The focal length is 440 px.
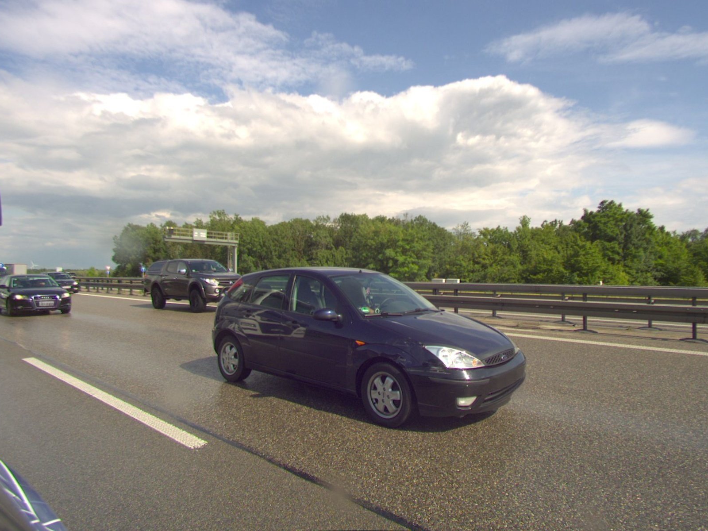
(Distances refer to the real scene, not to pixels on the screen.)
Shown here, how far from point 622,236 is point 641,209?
4550mm

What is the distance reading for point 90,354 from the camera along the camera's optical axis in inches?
316

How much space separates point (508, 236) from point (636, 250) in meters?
14.5

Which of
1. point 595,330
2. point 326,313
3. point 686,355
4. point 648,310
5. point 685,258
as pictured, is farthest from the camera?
point 685,258

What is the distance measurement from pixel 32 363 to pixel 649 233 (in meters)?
63.3

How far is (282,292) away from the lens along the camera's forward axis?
5.68 metres

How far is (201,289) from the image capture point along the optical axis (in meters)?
15.1

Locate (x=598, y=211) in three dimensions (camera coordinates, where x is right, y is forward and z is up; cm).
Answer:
(3090, 5498, 661)

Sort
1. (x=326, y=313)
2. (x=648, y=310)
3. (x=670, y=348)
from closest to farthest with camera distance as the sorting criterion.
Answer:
(x=326, y=313) → (x=670, y=348) → (x=648, y=310)

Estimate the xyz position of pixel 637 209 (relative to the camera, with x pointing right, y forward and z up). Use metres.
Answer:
(34.70, 53.00, 6.65)

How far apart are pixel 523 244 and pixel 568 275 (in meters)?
10.1

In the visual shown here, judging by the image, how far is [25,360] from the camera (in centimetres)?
753

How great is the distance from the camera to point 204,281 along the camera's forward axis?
15.4 metres

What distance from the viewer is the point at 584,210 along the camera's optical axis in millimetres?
58010

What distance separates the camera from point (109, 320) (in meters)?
13.6

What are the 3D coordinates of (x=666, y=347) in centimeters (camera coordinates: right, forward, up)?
(547, 759, -140)

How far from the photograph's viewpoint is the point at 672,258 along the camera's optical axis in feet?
172

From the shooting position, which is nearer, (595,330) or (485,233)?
(595,330)

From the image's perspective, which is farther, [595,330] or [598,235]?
[598,235]

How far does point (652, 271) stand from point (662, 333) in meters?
49.5

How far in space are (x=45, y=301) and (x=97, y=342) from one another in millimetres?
8161

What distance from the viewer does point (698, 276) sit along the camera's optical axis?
130ft

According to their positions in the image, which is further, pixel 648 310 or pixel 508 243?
pixel 508 243
